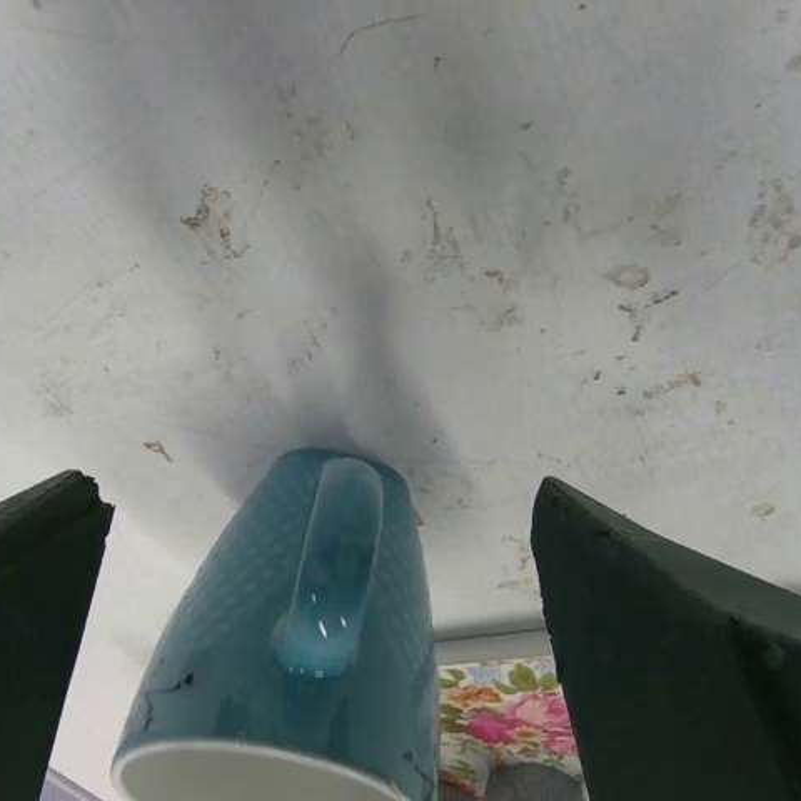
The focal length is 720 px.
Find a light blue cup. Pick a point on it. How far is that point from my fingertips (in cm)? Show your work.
Where the fingertips would meet: at (311, 491), depth ~ 14.9 cm
Light blue cup: at (284, 710), depth ~ 15.6 cm
Forward = object depth - fingertip depth = 15.6 - 14.9 = 0.7 cm
Right of the fingertips ~ -0.6 cm
Down from the fingertips ~ 4.8 cm
Total distance = sqrt(forward**2 + right**2 + down**2) = sqrt(0.7**2 + (-0.6)**2 + 4.8**2) = 4.9 cm
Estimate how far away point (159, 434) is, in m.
0.25
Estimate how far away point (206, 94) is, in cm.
16.4
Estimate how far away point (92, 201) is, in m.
0.19
